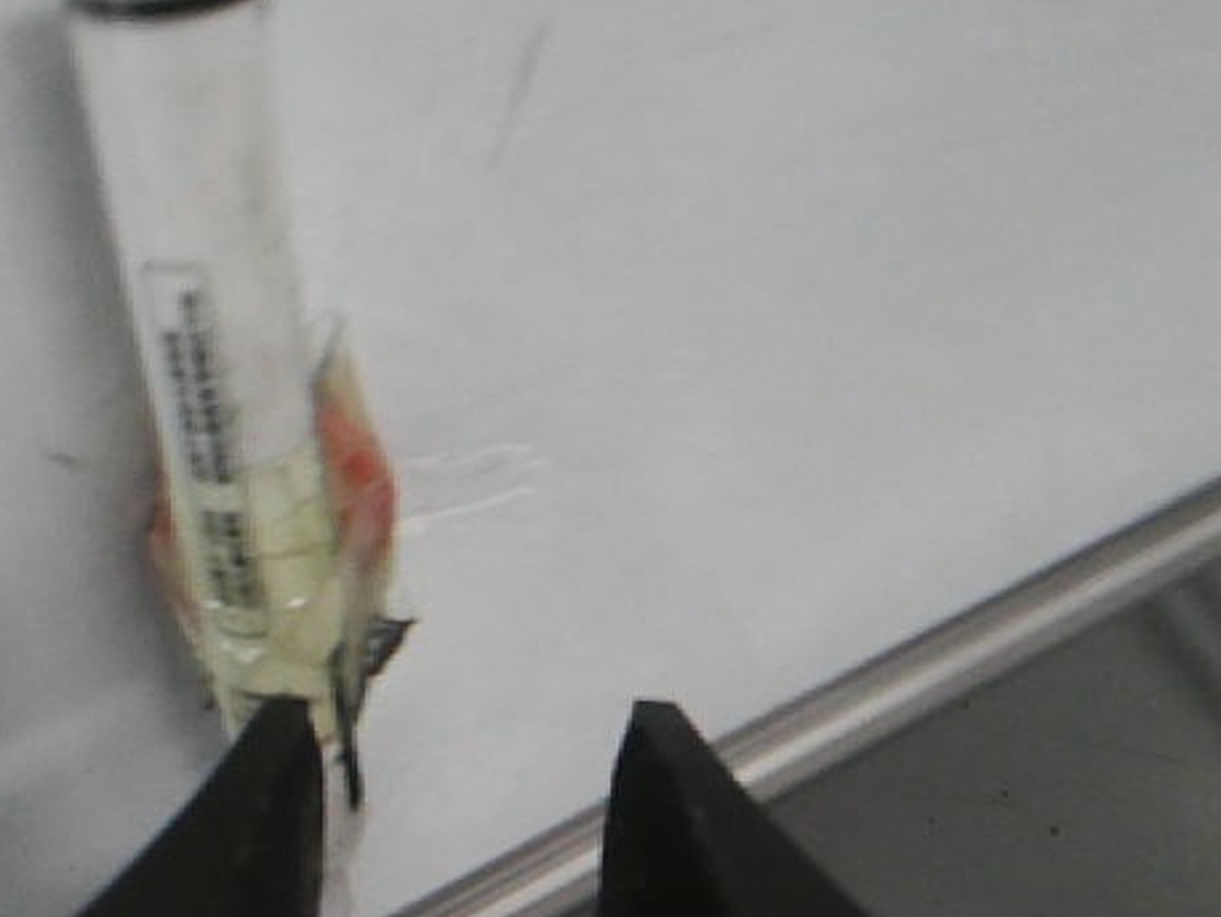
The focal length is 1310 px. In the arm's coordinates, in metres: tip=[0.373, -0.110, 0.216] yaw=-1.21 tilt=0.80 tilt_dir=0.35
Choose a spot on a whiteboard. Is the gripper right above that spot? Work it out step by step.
Whiteboard: at (809, 222)
Spot straight below the gripper: (437, 908)
Error right in the picture ≈ 0.045 m
Error up in the picture ≈ 0.080 m
Picture right, in the arm's axes = (cos(yaw), sin(yaw)) = (cos(-1.21), sin(-1.21)) = (0.353, -0.936)
Picture up, in the arm's axes = (-sin(yaw), cos(yaw)) = (0.936, 0.353)
Move = error right * picture right + error up * picture up = 0.045 * (0.353, -0.936) + 0.080 * (0.936, 0.353) = (0.091, -0.014) m
New position = tip + move = (0.373, -0.110) + (0.091, -0.014) = (0.464, -0.124) m
Distance to move = sqrt(0.091^2 + (-0.014)^2) = 0.092 m
Lined up (within 0.02 m)? 0.092 >= 0.02, so no
